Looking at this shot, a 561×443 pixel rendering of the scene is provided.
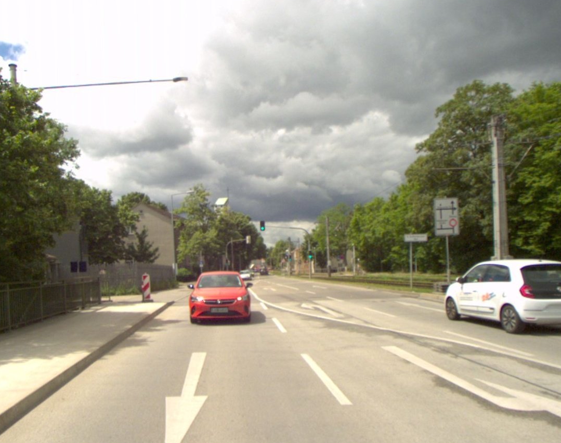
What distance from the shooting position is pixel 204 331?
12.0 metres

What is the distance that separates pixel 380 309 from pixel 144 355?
1031 cm

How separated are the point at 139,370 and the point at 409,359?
4626 millimetres

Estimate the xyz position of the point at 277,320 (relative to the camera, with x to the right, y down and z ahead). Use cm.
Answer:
(-20, 302, 1420)

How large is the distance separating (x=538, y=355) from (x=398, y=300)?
12367 mm

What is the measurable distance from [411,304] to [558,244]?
1020 inches

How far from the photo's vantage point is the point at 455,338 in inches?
415

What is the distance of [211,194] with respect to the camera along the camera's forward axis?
69759 mm

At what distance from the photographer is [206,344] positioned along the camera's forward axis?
393 inches

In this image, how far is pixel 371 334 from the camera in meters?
11.3

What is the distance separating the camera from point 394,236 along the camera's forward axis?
68851 millimetres

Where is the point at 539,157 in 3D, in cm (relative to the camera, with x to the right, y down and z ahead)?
(1922, -461, 3978)

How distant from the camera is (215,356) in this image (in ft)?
28.3

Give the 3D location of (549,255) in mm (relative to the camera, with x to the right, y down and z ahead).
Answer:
(21622, 3004, 42242)

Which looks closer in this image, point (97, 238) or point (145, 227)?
point (97, 238)

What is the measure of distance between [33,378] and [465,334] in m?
9.15

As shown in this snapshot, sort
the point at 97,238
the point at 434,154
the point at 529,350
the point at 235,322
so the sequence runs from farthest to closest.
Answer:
the point at 97,238 → the point at 434,154 → the point at 235,322 → the point at 529,350

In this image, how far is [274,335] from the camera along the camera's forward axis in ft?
37.6

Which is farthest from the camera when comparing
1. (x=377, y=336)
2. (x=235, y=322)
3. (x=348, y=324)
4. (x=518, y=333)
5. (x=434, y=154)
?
(x=434, y=154)

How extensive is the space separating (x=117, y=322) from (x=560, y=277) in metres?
10.7

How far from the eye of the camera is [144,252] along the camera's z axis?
5932 cm

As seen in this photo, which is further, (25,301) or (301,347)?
(25,301)
